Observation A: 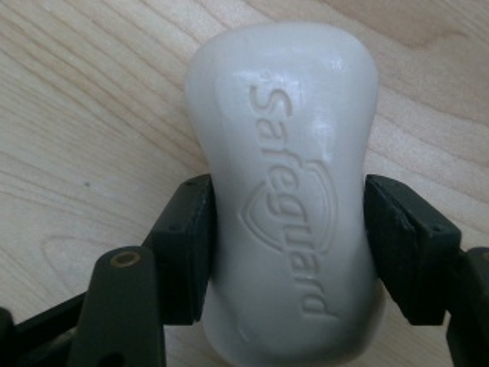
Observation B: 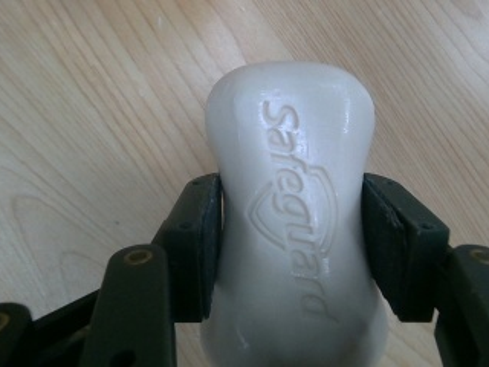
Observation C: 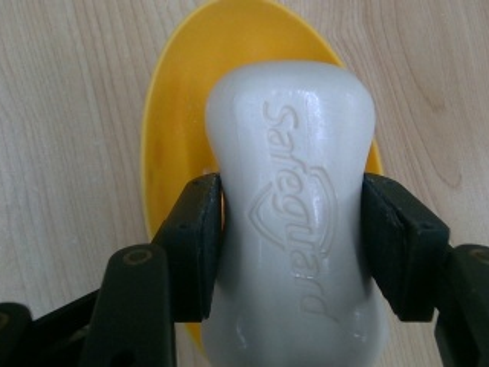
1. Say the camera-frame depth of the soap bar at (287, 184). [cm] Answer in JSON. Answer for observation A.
{"result_cm": 7.1}
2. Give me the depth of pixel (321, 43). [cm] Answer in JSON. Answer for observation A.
{"result_cm": 7.2}
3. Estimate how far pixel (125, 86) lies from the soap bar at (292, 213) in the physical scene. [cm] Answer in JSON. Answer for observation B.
{"result_cm": 10.5}
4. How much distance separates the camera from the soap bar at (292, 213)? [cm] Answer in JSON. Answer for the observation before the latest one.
{"result_cm": 7.4}
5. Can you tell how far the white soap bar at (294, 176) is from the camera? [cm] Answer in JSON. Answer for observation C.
{"result_cm": 7.4}
